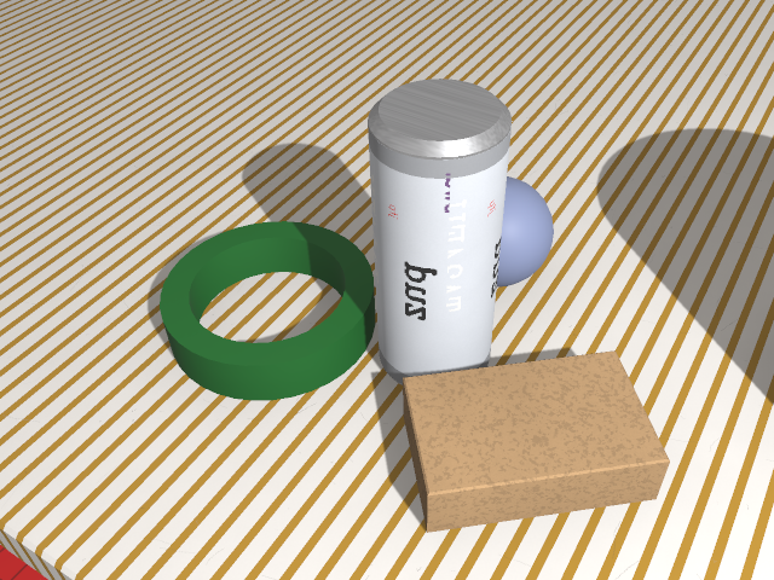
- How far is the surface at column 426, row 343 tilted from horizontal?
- 90°.
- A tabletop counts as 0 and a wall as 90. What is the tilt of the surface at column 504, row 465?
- 0°.
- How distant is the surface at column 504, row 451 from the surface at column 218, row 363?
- 131 mm.
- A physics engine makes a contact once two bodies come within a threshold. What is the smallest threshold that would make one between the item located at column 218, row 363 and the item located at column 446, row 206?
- 6 mm.
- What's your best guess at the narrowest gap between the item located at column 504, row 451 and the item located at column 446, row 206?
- 7 mm.
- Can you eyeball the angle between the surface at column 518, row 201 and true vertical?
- 66°.
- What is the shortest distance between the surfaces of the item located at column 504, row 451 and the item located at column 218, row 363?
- 38 mm.
